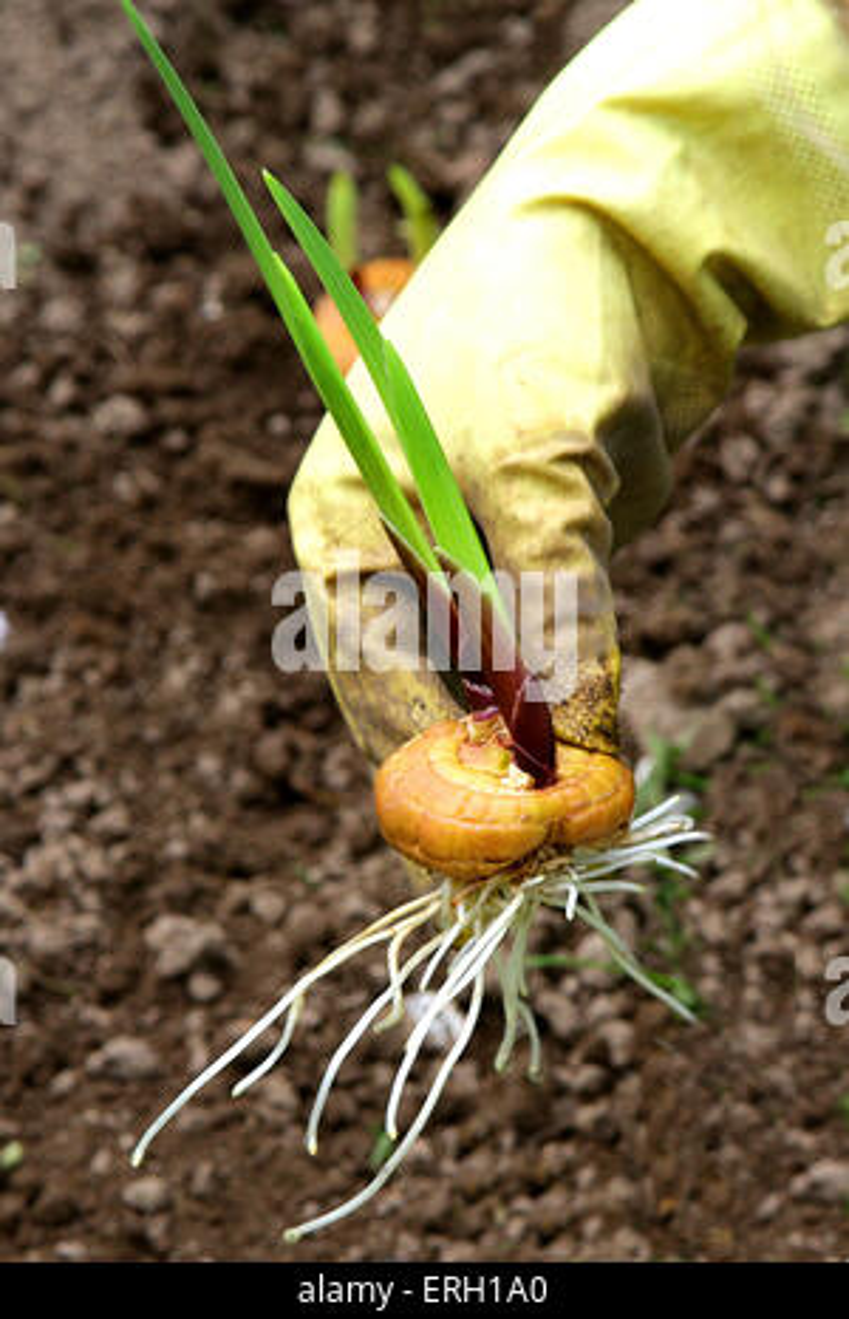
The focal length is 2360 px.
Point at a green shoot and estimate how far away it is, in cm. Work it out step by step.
Pixel: (394, 403)
Endpoints: (264, 171), (502, 612)
Size in the image = sqrt((502 - 264)^2 + (612 - 171)^2) = 501 px
True size: about 10.5 cm
Distance = focal length * true size / size in the image = 2360 * 10.5 / 501 = 49.5 cm
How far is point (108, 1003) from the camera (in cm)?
71.0
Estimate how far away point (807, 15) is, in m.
0.555
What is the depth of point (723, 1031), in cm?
68.1
